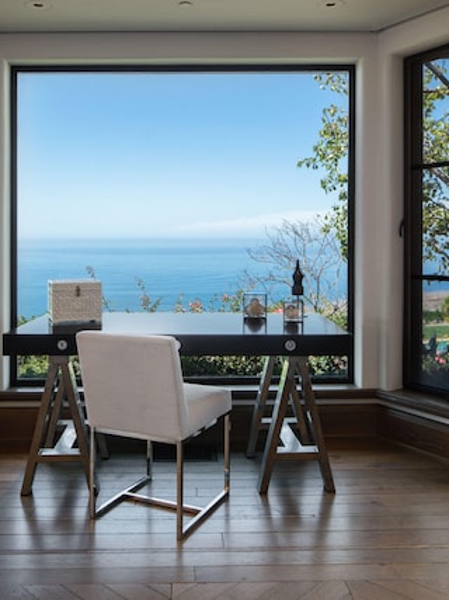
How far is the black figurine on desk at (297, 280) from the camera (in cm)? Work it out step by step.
Opposite edges: (298, 259), (297, 297)
Real size ≈ 20.3 cm
Apparent size = √((298 - 297)² + (297 - 259)²) = 38 px
Focal length ≈ 700 px
Distance from the camera = focal length × real size / apparent size = 700 × 20.3 / 38 = 373.9 cm
